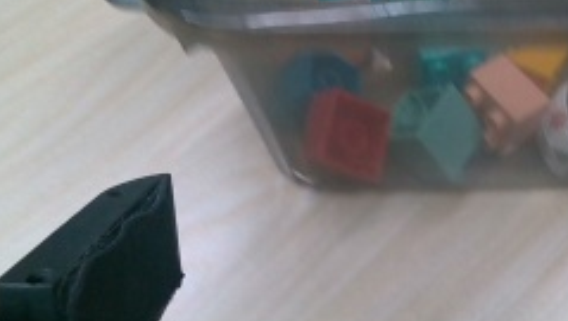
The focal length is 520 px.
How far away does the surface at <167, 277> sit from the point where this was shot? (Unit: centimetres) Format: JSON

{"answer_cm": 9.1}

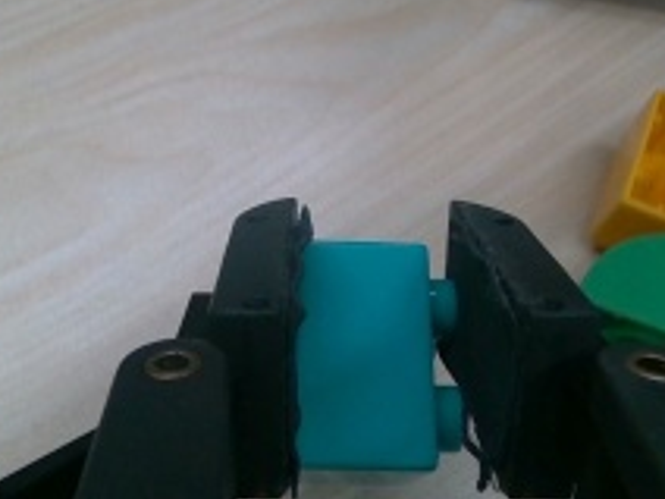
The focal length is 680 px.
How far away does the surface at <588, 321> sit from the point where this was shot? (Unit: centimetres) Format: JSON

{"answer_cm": 7.7}

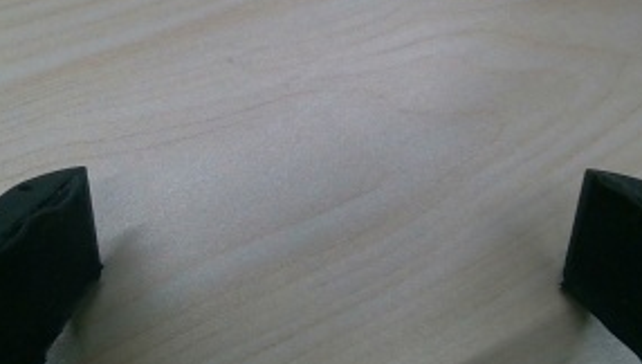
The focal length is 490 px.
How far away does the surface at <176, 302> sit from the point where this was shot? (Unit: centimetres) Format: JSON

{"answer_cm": 9.3}

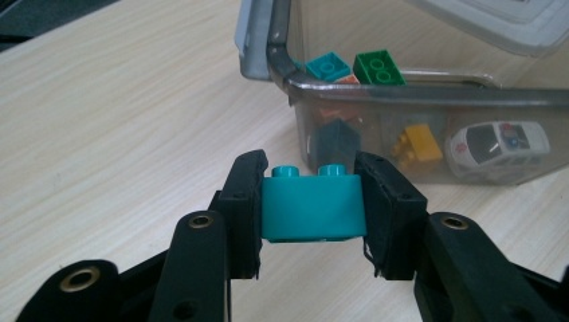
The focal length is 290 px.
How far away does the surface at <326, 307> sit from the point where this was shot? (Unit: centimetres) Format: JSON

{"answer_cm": 20.6}

